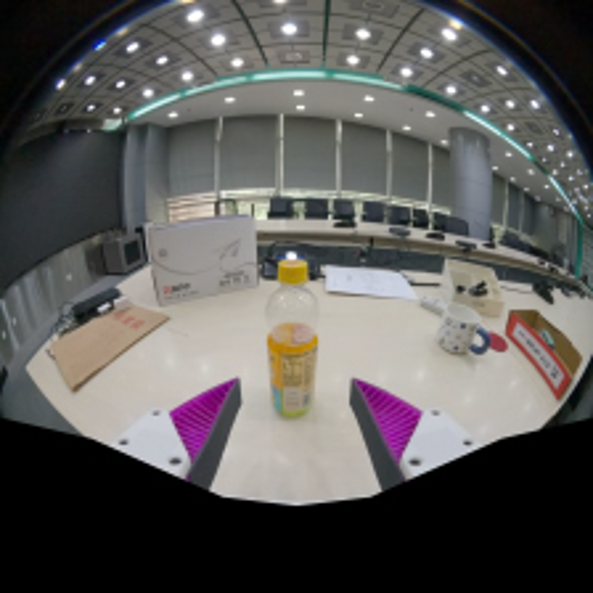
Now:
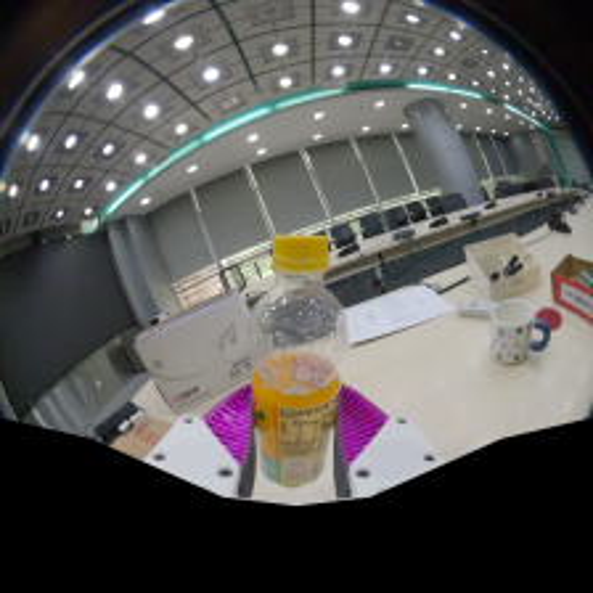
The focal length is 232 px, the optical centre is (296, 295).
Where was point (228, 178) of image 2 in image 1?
[259, 120]
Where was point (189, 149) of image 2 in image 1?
[235, 82]
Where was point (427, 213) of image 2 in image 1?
[429, 224]
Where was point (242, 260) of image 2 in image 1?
[241, 198]
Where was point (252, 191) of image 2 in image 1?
[276, 140]
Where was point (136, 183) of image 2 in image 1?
[171, 97]
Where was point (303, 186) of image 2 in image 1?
[325, 152]
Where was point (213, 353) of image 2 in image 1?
[213, 259]
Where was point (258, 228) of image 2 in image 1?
[267, 174]
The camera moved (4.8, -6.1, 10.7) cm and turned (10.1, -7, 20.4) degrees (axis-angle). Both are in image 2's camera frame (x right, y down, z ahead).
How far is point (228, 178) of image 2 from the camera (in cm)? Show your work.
In image 1: (259, 120)
Lens distortion: too large to triangulate
Depth by eye ≈ 467.9 cm
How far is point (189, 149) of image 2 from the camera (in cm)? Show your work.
In image 1: (235, 82)
Lens distortion: too large to triangulate
Depth by eye ≈ 273.3 cm
